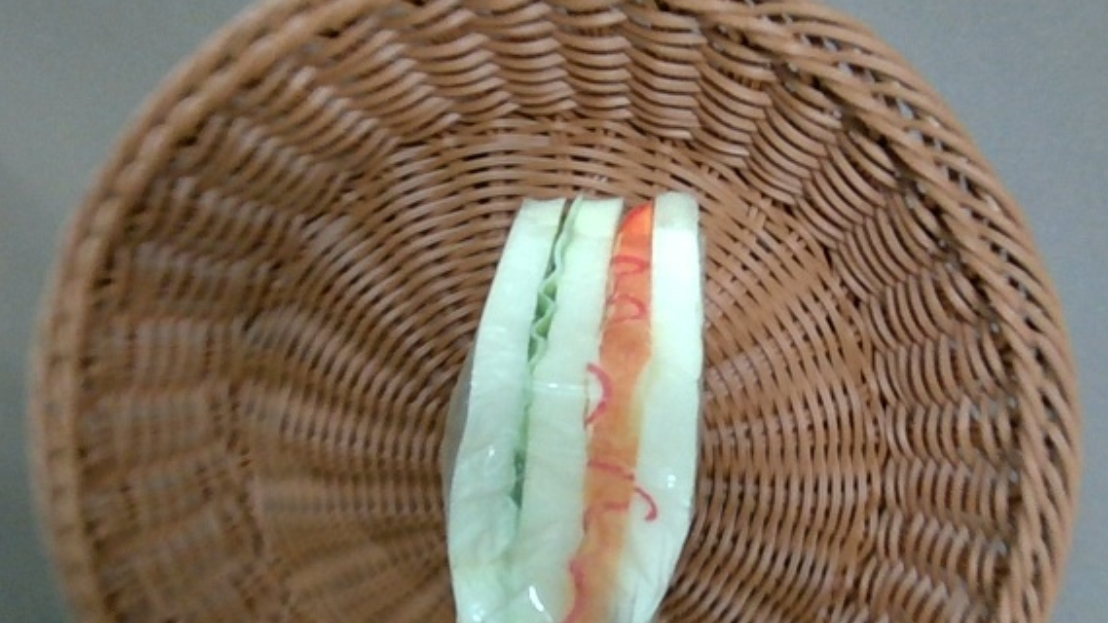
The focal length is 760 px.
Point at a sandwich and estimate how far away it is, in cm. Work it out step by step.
Position in the image: (577, 464)
Opposite edges: (447, 527), (686, 535)
Size in pixels = sqrt((686 - 447)^2 + (535 - 527)^2) = 239 px
True size ≈ 4.6 cm
Depth = focal length * true size / size in pixels = 760 * 4.6 / 239 = 14.6 cm
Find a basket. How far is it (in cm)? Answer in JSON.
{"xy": [217, 423], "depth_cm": 25.3}
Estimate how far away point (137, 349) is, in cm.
22.5
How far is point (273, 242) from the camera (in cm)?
23.7
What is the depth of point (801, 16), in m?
0.182
